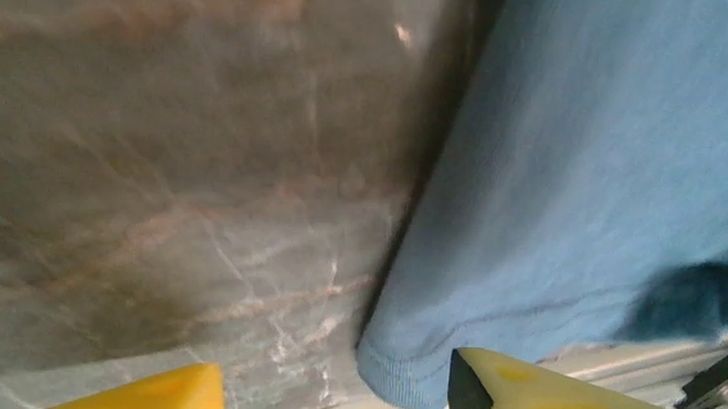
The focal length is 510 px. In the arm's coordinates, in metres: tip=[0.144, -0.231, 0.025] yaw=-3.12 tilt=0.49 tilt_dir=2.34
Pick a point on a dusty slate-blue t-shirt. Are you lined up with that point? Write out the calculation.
Dusty slate-blue t-shirt: pixel (588, 176)
Going straight down, the gripper lands at: (308, 304)
Gap right in the picture ≈ 0.054 m
Gap up in the picture ≈ 0.026 m
Picture right, in the arm's axes = (cos(yaw), sin(yaw)) = (cos(-3.12), sin(-3.12)) = (-1.000, -0.022)
Picture up, in the arm's axes = (-sin(yaw), cos(yaw)) = (0.022, -1.000)
Move = gap right × picture right + gap up × picture up = 0.054 × (-1.000, -0.022) + 0.026 × (0.022, -1.000) = (-0.053, -0.027) m
Target = tip + move = (0.144, -0.231) + (-0.053, -0.027) = (0.091, -0.258) m
Length of the move = √((-0.053)² + (-0.027)²) = 0.059 m
Lined up (within 0.02 m)? 0.059 ≥ 0.02, so no
